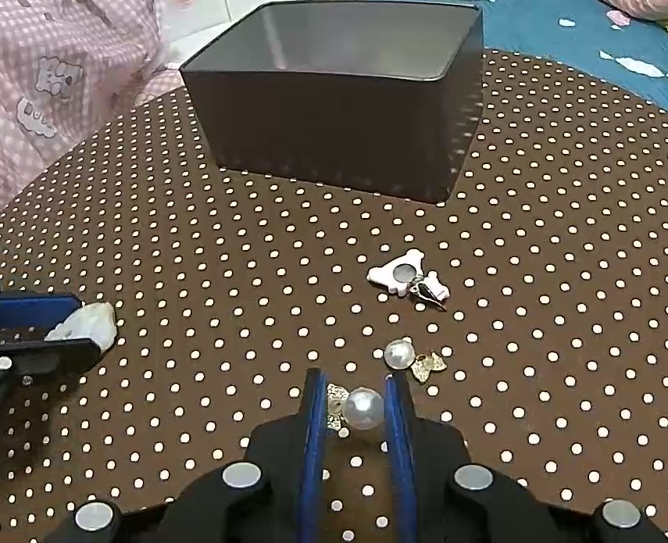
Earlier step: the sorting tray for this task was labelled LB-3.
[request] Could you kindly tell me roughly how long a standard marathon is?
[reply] About 42.2 kilometres.
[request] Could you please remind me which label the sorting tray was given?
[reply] It was labelled LB-3.
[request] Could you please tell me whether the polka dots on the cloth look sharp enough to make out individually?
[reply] Yes, the individual dots are clear enough to make out, though the image is slightly soft overall.
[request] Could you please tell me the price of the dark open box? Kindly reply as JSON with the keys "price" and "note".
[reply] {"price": null, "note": "The price can't be told from the photo."}
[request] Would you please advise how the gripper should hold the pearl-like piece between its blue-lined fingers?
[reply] Hold it with a gentle, steady grip so that the smooth round bead doesn't slip out or get scratched.
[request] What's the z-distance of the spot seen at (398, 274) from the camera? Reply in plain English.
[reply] In camera coordinates, the spot seen at (398, 274) has a depth of 201 mm.
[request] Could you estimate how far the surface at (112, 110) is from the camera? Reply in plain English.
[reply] The camera depth at the surface at (112, 110) is 1032 mm.
